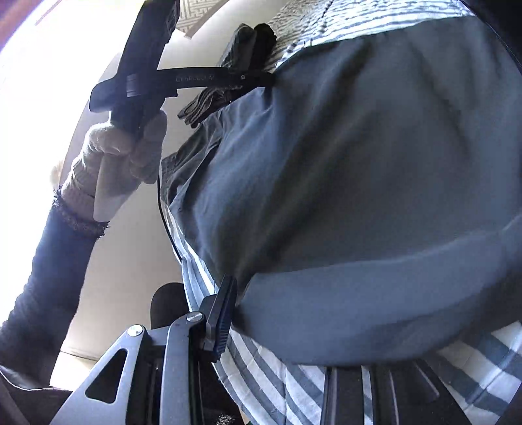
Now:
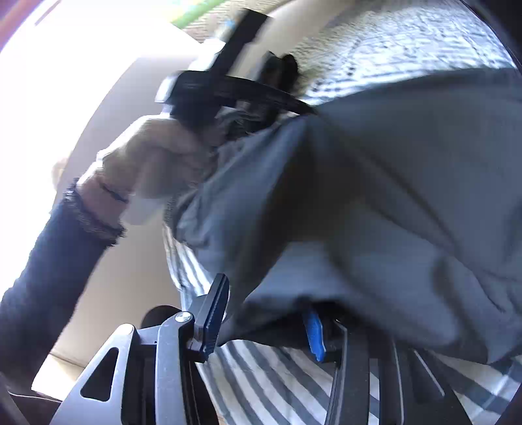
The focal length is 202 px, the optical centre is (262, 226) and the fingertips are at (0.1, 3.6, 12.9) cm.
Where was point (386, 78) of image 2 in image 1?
[356, 28]
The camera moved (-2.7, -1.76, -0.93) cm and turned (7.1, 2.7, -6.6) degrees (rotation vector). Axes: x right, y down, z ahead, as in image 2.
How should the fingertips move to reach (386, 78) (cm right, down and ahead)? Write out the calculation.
In image 1: (356, 28)
Lens distortion: noticeable, but triangulation still works here
Corrected for the turn = (356, 28) rotated by (-7.1, -2.7, 6.6) degrees = (354, 85)
Shift in x = 354 - 386 = -32 px
Pixels from centre = 354 - 262 = 92 px
Depth = (focal length * move right - pixels from centre * move ahead) / shift = (202 * (-2.7) - 92 * (-0.93)) / (-32) = (-545.4 - (-85.56)) / (-32) = -459.84 / (-32) = 14.4 cm
Right of the camera ~ 13.7 cm
Down from the camera ~ -16.2 cm
Offset = (right, down, depth) - fingertips = (13.7, -16.2, 14.4) - (0.1, 3.6, 12.9) = (13.6, -19.8, 1.5) cm
Would closing now pinch that exact spot? no
